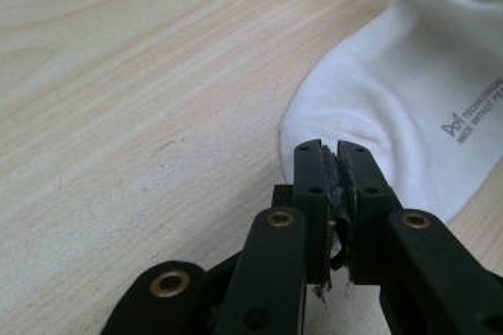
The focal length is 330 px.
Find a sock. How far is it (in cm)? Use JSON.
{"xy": [428, 90], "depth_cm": 12.9}
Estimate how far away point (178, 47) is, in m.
0.133
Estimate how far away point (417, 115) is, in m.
0.123
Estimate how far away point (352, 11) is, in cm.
15.8
